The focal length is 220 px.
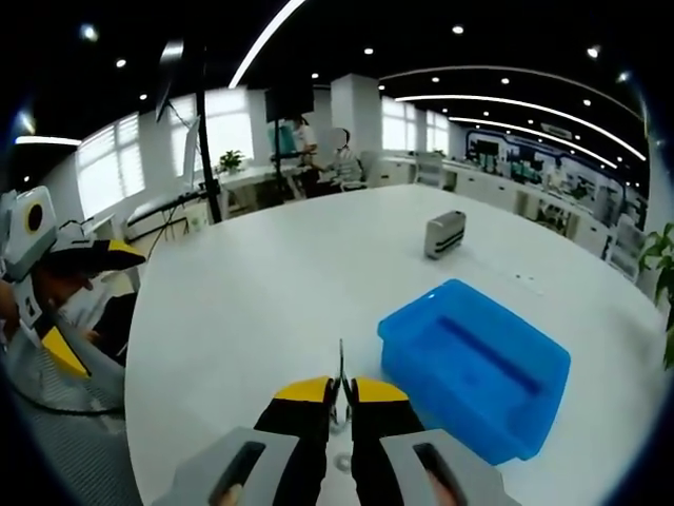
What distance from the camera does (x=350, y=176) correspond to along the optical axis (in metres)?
2.101

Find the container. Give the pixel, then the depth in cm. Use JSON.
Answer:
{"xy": [474, 369], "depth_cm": 17.4}

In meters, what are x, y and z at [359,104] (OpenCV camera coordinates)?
(0.364, -3.026, 3.236)

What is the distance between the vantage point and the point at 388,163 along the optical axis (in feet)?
10.120

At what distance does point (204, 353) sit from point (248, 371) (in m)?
0.061

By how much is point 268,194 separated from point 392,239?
2.332 m

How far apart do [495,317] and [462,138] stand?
687.7cm

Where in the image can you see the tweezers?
(339,364)

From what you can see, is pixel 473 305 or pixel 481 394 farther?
pixel 473 305

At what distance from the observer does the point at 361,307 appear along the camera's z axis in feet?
0.885

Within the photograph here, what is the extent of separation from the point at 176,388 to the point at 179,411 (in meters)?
0.029

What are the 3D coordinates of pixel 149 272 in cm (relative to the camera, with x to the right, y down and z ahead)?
(-41.9, 0.3, 35.8)

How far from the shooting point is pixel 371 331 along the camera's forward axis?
0.235 meters

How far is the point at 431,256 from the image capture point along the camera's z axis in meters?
0.369

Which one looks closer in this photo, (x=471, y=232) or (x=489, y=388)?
(x=489, y=388)

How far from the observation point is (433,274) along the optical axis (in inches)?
12.77

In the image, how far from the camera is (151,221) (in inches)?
111.82

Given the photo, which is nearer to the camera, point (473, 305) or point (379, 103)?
point (473, 305)

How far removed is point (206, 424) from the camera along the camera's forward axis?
13.4 centimetres
